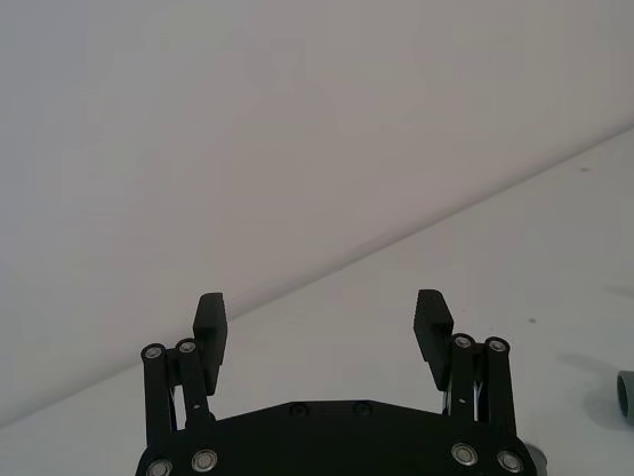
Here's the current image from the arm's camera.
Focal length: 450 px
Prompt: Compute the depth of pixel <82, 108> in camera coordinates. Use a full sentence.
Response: Pixel <82, 108> has a depth from the camera of 286 mm.

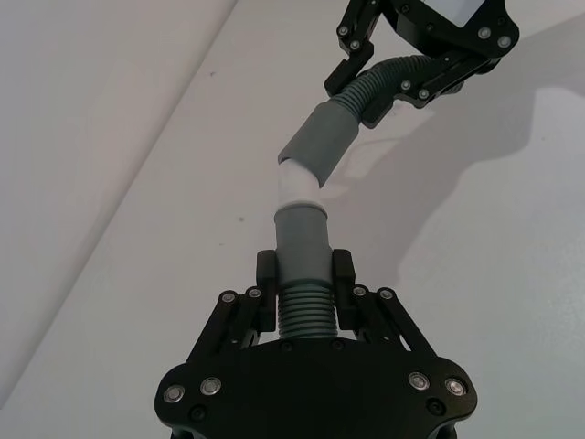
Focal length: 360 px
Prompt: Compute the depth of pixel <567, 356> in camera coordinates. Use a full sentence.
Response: Pixel <567, 356> has a depth from the camera of 196 mm.

